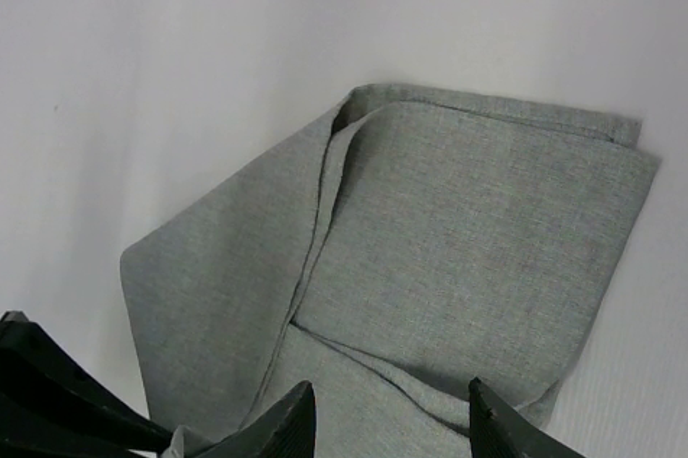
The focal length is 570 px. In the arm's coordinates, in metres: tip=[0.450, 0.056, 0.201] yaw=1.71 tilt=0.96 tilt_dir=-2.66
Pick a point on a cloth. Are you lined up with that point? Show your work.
Cloth: at (421, 244)
Going straight down, the gripper lands at: (535, 351)
Offset right in the picture: about -0.070 m
Offset up in the picture: about 0.064 m
Picture right, in the arm's axes = (cos(yaw), sin(yaw)) = (cos(1.71), sin(1.71)) = (-0.139, 0.990)
Picture up, in the arm's axes = (-sin(yaw), cos(yaw)) = (-0.990, -0.139)
Move = offset right * picture right + offset up * picture up = -0.070 * (-0.139, 0.990) + 0.064 * (-0.990, -0.139) = (-0.054, -0.078) m
Target = tip + move = (0.450, 0.056) + (-0.054, -0.078) = (0.396, -0.022) m
Distance to move = sqrt((-0.054)^2 + (-0.078)^2) = 0.095 m
Lined up (within 0.02 m)? 0.095 >= 0.02, so no
